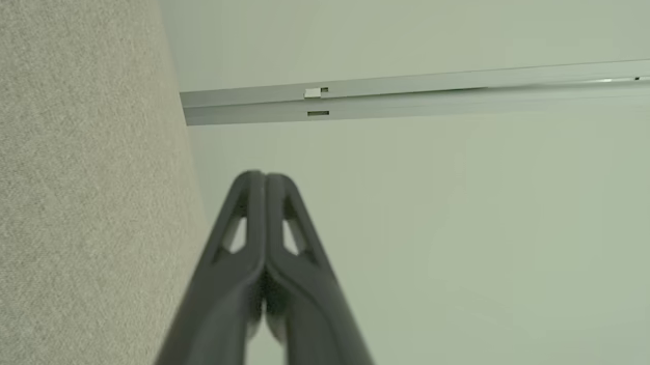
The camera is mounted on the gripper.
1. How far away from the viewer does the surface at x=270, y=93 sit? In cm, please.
78.0
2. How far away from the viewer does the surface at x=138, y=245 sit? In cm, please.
29.7
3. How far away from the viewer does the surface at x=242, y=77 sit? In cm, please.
75.2
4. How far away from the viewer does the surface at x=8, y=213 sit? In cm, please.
17.8
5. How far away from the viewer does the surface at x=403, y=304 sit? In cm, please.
109.2
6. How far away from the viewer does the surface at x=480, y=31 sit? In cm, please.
73.4
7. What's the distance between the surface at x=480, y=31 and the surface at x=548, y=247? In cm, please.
47.3
